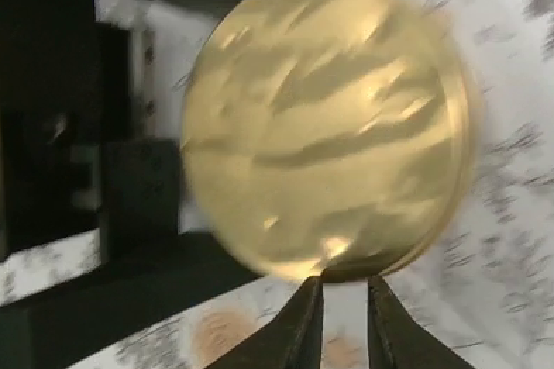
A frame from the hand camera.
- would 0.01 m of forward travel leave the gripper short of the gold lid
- Yes
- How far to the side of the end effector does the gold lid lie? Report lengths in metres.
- 0.004 m left
